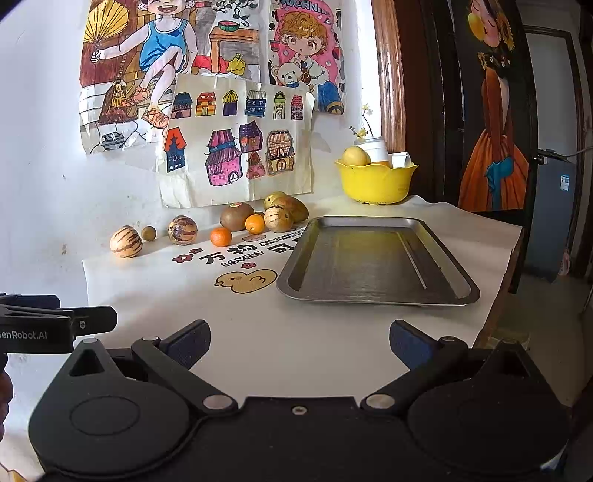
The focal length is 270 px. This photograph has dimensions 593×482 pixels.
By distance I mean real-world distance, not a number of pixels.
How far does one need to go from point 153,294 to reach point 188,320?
3.04 inches

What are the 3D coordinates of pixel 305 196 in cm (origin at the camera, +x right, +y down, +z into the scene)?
(1.7, -14.8, 68.1)

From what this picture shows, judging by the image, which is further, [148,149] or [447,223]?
[447,223]

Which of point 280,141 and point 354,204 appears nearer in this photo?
point 280,141

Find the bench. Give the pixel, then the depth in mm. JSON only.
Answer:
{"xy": [297, 352], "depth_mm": 199}

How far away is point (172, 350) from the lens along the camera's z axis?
3.49 inches

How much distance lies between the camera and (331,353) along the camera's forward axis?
0.642 ft

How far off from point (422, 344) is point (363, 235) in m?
0.359

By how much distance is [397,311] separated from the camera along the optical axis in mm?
239

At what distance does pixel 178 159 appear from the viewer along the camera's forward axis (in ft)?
1.484

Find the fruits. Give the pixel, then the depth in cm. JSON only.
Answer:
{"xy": [255, 223], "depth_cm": 46.0}

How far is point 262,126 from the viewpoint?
0.545 meters

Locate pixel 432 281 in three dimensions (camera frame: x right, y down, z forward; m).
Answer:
(0.149, 0.029, 0.286)

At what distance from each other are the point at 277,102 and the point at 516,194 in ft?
3.906

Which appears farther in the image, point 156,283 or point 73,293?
point 73,293

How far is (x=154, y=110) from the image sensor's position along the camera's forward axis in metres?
0.393

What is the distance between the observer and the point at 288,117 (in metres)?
0.579

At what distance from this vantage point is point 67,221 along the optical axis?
34.3 cm

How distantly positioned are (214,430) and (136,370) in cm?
4.3

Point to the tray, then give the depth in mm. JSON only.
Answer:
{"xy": [374, 296], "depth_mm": 244}
